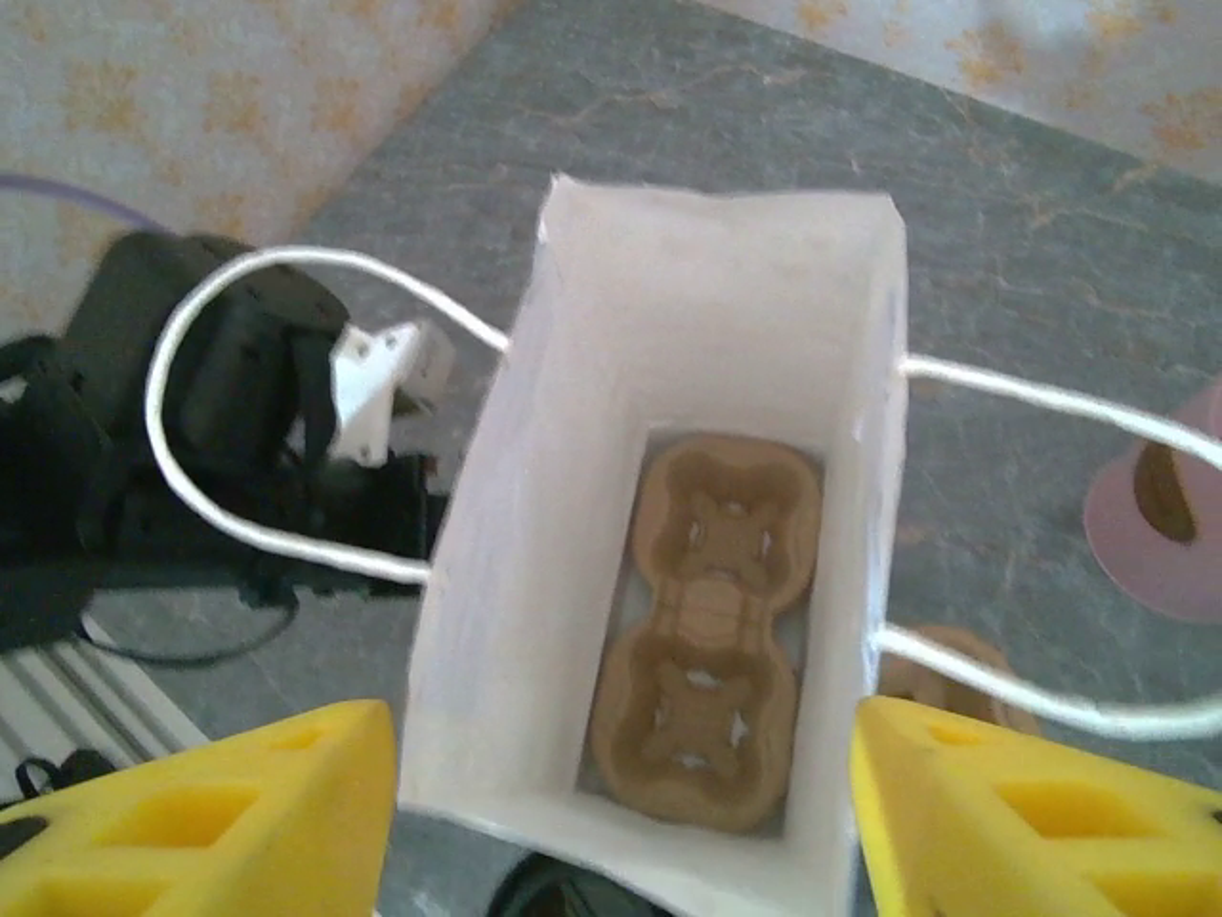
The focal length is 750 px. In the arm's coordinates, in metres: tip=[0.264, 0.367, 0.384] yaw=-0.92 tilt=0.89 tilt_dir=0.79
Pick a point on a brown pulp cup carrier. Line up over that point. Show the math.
Brown pulp cup carrier: pixel (697, 686)
Spot straight below the gripper: (725, 776)
Error right in the image ≈ -0.013 m
Error up in the image ≈ 0.047 m
Image right, in the arm's axes = (cos(yaw), sin(yaw)) = (cos(-0.92), sin(-0.92)) = (0.606, -0.796)
Image up, in the arm's axes = (-sin(yaw), cos(yaw)) = (0.796, 0.606)
Move = error right × image right + error up × image up = -0.013 × (0.606, -0.796) + 0.047 × (0.796, 0.606) = (0.030, 0.039) m
New position = tip + move = (0.264, 0.367) + (0.030, 0.039) = (0.294, 0.406) m
Distance to move = √(0.030² + 0.039²) = 0.049 m
Lined up before moving (within 0.02 m)? 0.049 ≥ 0.02, so no
